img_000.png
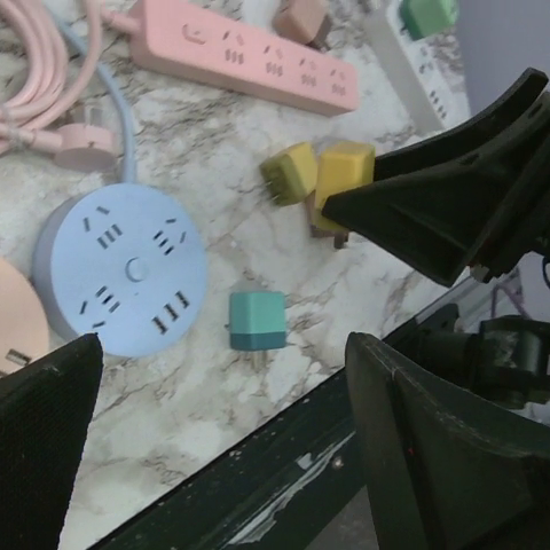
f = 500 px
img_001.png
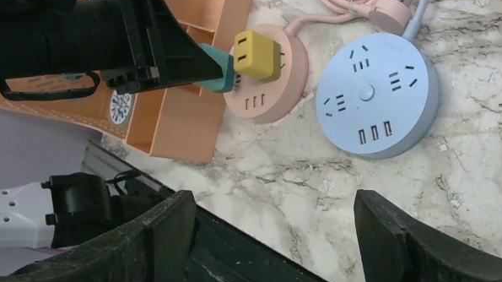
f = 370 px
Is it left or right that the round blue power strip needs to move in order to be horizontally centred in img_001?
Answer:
left
